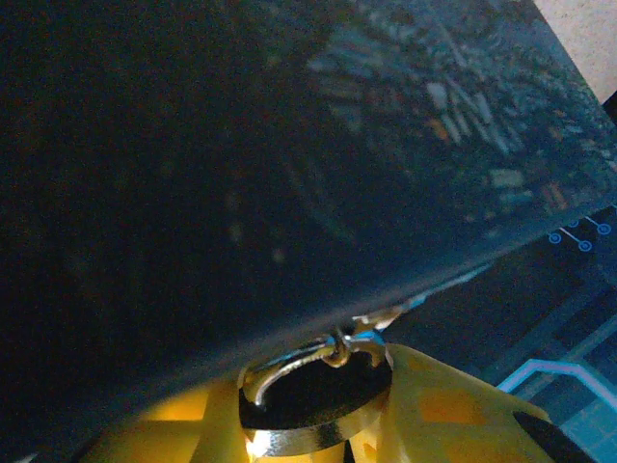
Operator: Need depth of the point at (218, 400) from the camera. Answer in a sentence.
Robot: That's 6.6 centimetres.
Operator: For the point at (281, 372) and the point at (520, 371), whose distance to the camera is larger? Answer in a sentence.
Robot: The point at (520, 371) is further.
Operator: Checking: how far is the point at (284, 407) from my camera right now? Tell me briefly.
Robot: 6.4 centimetres or so.
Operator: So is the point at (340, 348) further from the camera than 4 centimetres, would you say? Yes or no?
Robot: Yes
